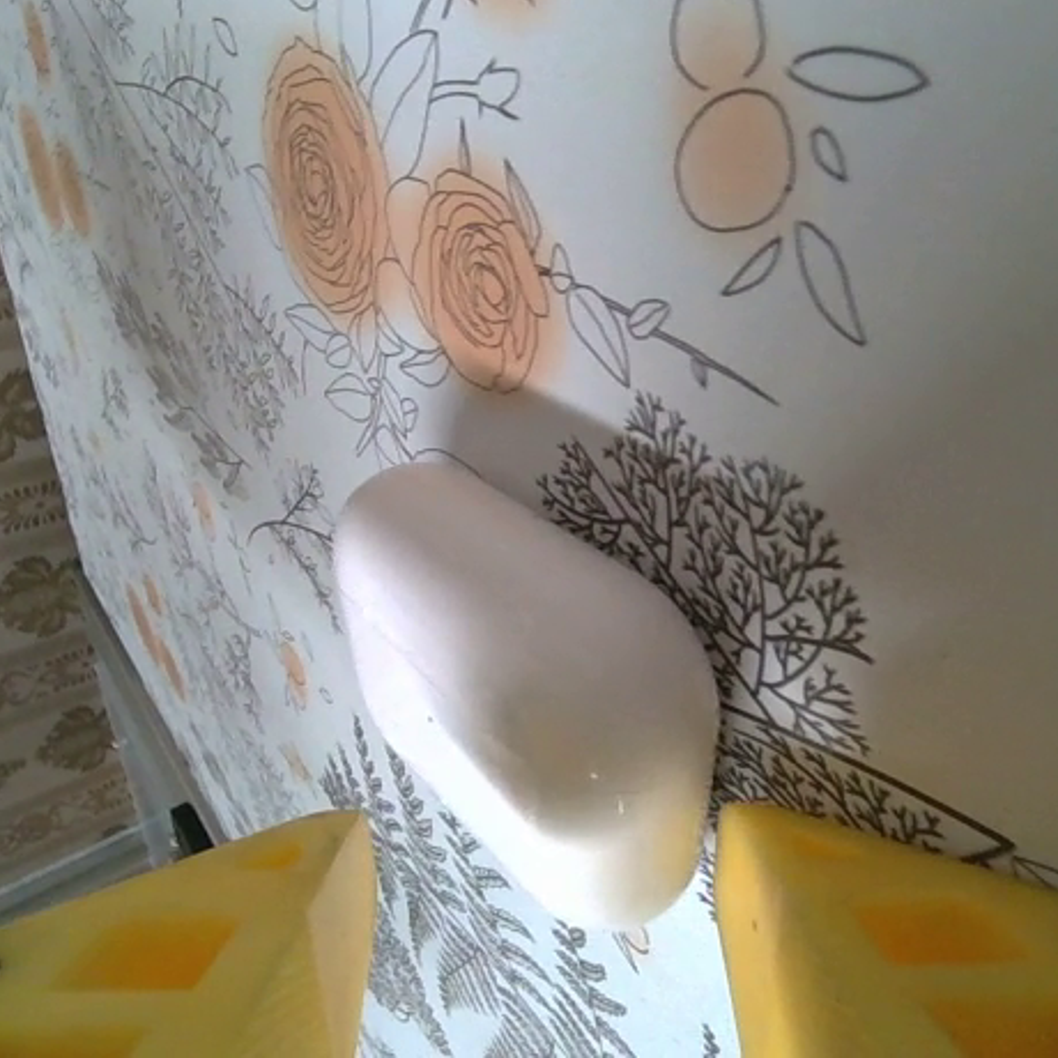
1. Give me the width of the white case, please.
0.060m.
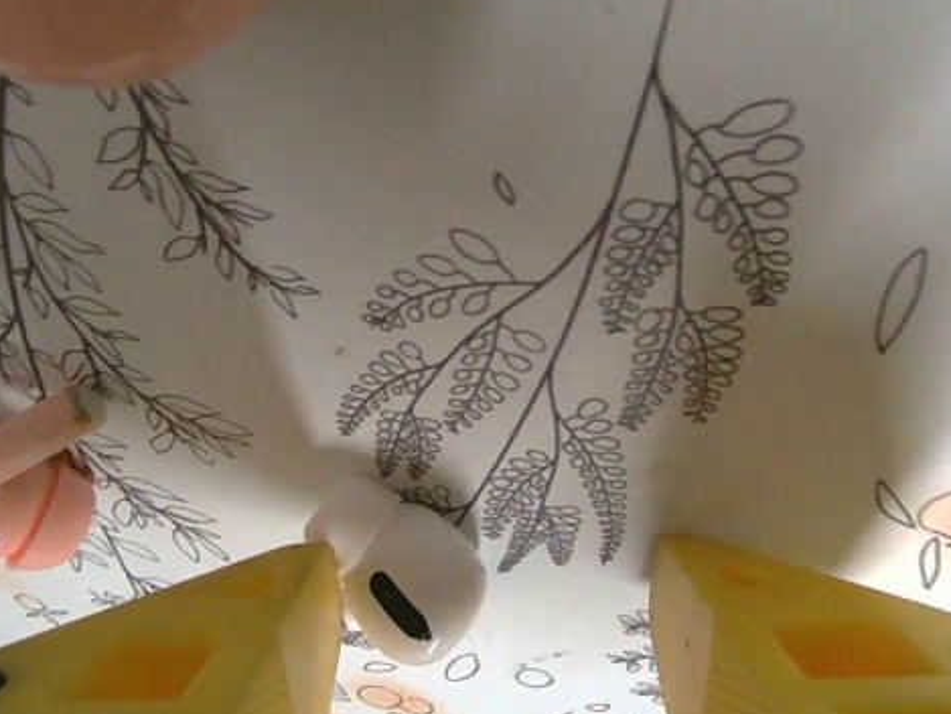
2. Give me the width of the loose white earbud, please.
0.015m.
